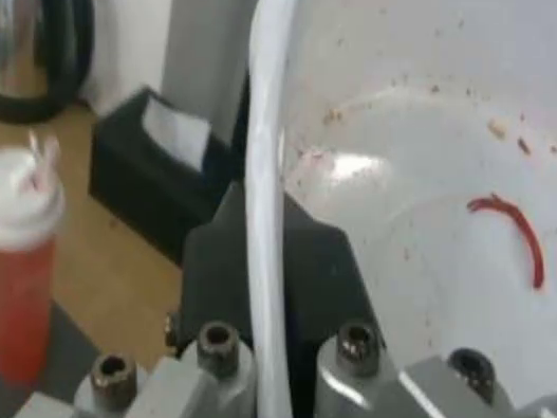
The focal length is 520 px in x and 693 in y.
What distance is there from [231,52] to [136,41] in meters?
0.145

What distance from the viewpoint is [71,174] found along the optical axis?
77.6 centimetres

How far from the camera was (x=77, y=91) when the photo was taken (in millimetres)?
792

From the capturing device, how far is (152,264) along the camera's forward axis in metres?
0.719

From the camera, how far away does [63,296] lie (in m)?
0.632

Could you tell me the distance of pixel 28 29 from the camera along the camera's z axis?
69.6 centimetres

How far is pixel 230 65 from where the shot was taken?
0.795 metres

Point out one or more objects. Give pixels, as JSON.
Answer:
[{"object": "bowl", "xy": [508, 188]}]

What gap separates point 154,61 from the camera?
0.752 m

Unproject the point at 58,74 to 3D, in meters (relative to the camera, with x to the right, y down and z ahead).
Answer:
(-0.331, -0.152, 0.743)

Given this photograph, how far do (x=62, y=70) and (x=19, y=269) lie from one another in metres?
0.385

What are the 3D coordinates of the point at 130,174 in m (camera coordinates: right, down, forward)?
(-0.198, -0.035, 0.671)

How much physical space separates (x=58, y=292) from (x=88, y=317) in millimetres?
47

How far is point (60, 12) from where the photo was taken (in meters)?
0.706
